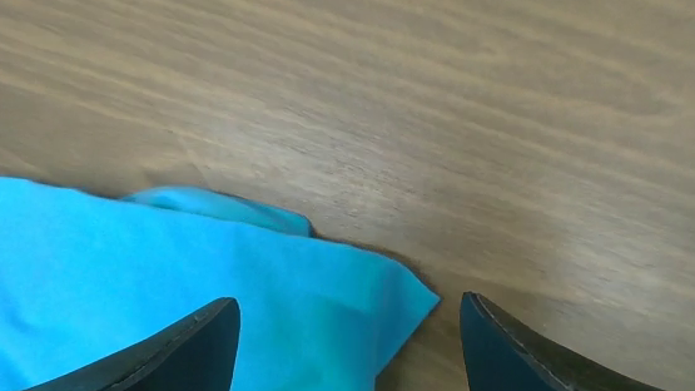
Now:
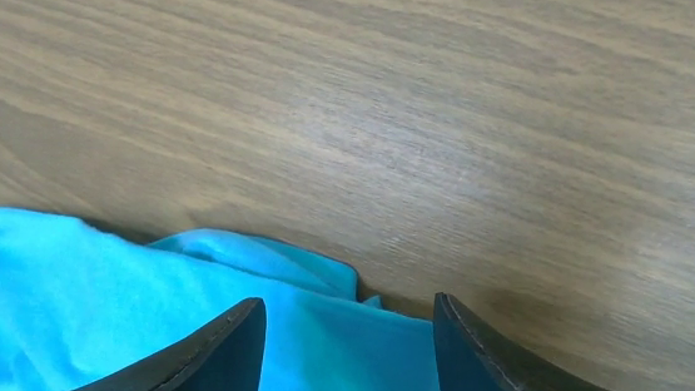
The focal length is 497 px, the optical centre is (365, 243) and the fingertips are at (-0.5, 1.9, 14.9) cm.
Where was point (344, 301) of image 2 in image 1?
[301, 240]
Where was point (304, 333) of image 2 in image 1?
[267, 268]
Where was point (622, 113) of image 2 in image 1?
[528, 85]
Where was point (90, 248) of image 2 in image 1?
[44, 205]
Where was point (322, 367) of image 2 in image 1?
[282, 300]
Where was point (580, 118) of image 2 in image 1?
[497, 88]
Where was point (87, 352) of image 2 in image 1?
[39, 304]
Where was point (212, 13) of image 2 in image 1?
out of view
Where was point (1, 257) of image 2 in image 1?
out of view
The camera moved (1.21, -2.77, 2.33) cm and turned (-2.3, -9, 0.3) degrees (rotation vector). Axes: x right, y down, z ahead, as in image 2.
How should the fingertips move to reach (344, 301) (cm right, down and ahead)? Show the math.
Same point in image 1: (301, 240)
Lens distortion: small
Corrected for the turn = (301, 240) rotated by (2.3, 9, -0.3) degrees = (379, 220)
Parallax in y = 220 - 301 = -81 px
Pixels from centre = 220 - 243 = -23 px
Depth = (focal length * move down - pixels from centre * move ahead) / parallax = (497 * (-2.77) - (-23) * 2.33) / (-81) = (-1376.69 - (-53.59)) / (-81) = -1323.1 / (-81) = 16.3 cm
Right of the camera = (x - centre x) * depth / focal length = (344 - 365) * 16.3 / 497 = -0.7 cm
Down from the camera = (y - centre y) * depth / focal length = (301 - 243) * 16.3 / 497 = 1.9 cm
Offset = (right, down, depth) - fingertips = (-0.7, 1.9, 16.3) - (-0.5, 1.9, 14.9) = (-0.2, 0.0, 1.4) cm
Would closing now pinch that exact spot? maybe
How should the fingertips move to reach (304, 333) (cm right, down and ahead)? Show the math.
Same point in image 1: (267, 268)
Lens distortion: small
Corrected for the turn = (267, 268) rotated by (2.3, 9, -0.3) degrees = (346, 248)
Parallax in y = 248 - 333 = -85 px
Pixels from centre = 248 - 243 = 5 px
Depth = (focal length * move down - pixels from centre * move ahead) / parallax = (497 * (-2.77) - 5 * 2.33) / (-85) = (-1376.69 - 11.65) / (-85) = -1388.34 / (-85) = 16.3 cm
Right of the camera = (x - centre x) * depth / focal length = (304 - 365) * 16.3 / 497 = -2.0 cm
Down from the camera = (y - centre y) * depth / focal length = (333 - 243) * 16.3 / 497 = 3.0 cm
Offset = (right, down, depth) - fingertips = (-2.0, 3.0, 16.3) - (-0.5, 1.9, 14.9) = (-1.5, 1.1, 1.4) cm
Would closing now pinch that exact spot? no
